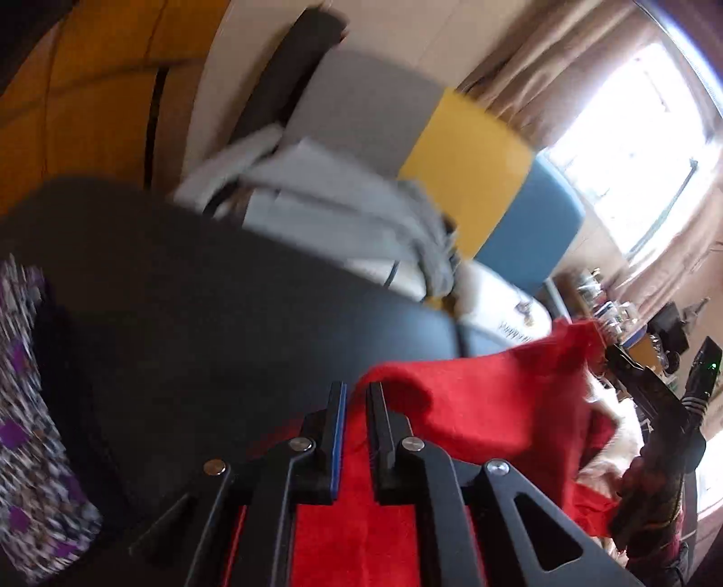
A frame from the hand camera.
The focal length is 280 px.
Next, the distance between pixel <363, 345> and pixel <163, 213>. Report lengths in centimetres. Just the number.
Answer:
33.8
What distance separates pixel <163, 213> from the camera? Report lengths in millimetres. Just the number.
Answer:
312
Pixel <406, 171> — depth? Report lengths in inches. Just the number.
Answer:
29.4
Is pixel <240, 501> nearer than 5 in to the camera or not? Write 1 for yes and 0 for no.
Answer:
1
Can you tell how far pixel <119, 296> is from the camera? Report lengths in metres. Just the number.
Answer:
0.222
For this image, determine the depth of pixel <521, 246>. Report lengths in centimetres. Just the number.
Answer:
86.6
